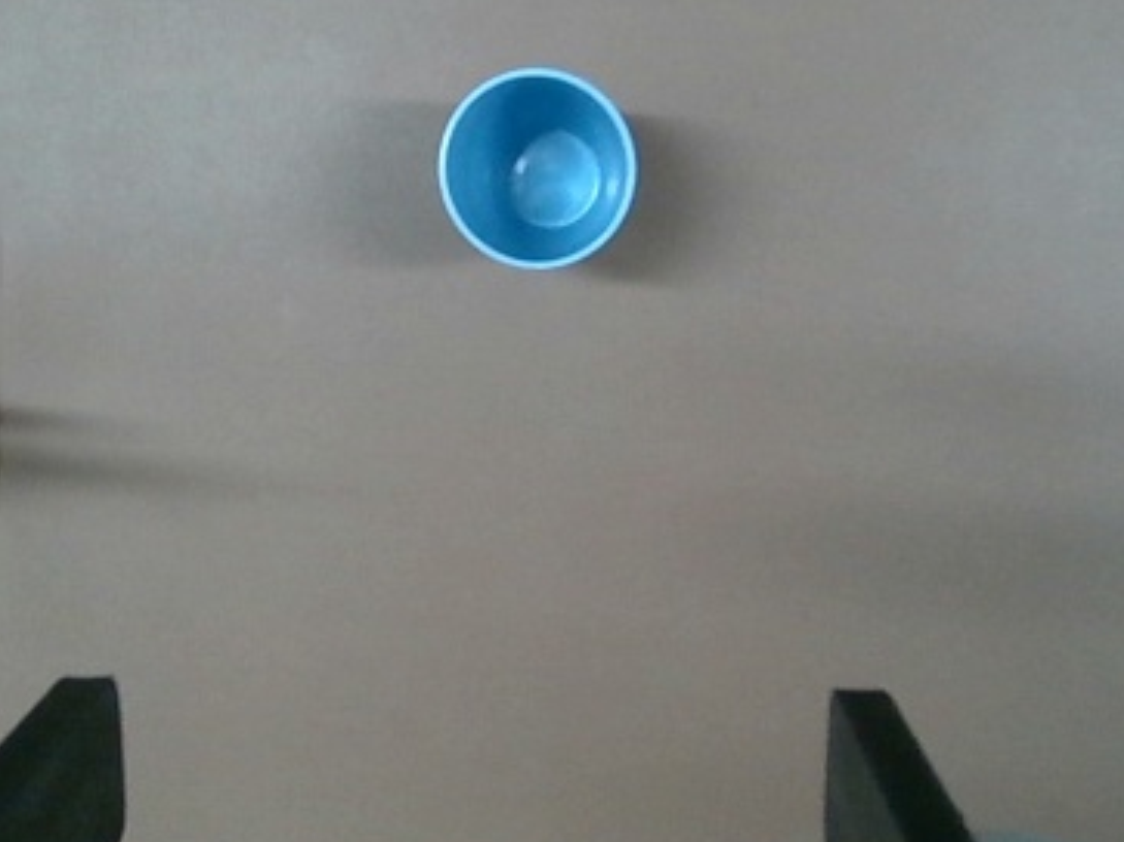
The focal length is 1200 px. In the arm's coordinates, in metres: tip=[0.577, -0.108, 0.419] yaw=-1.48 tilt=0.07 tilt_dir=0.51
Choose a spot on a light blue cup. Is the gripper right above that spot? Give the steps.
Light blue cup: at (537, 156)
Going straight down, the gripper lands at: (556, 405)
Offset right in the image ~ -0.007 m
Offset up in the image ~ 0.121 m
Image right, in the arm's axes = (cos(yaw), sin(yaw)) = (cos(-1.48), sin(-1.48)) = (0.091, -0.996)
Image up, in the arm's axes = (-sin(yaw), cos(yaw)) = (0.996, 0.091)
Move = offset right * image right + offset up * image up = -0.007 * (0.091, -0.996) + 0.121 * (0.996, 0.091) = (0.120, 0.018) m
New position = tip + move = (0.577, -0.108) + (0.120, 0.018) = (0.697, -0.090) m
Distance to move = sqrt(0.120**2 + 0.018**2) = 0.121 m
Lined up (within 0.02 m)? 0.121 >= 0.02, so no
